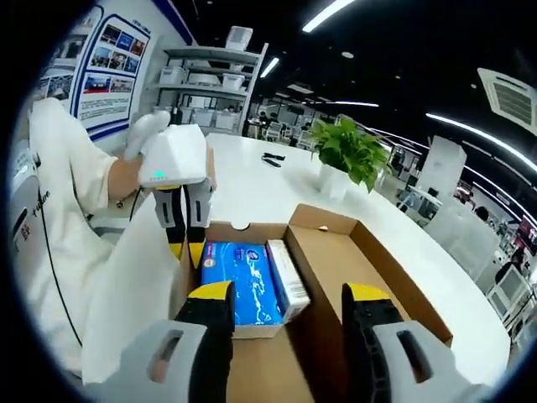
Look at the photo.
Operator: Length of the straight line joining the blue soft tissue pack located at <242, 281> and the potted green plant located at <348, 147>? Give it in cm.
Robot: 58.3 cm
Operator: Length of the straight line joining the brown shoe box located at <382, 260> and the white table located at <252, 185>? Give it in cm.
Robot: 48.4 cm
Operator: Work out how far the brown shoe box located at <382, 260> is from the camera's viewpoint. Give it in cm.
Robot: 26.8 cm
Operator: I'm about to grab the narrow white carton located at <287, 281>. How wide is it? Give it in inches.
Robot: 1.3 in
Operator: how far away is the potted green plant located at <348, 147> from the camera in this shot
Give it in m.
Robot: 0.601 m
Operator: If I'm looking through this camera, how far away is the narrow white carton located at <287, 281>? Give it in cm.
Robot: 21.2 cm
